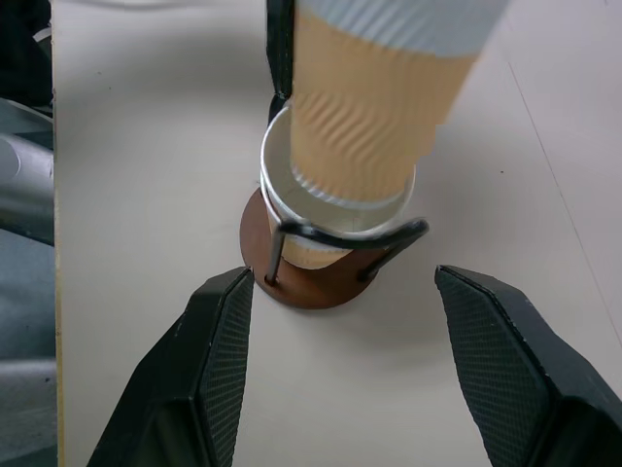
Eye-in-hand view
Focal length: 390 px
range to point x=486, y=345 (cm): 7.7
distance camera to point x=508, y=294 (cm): 7.8
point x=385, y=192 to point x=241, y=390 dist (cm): 9.6
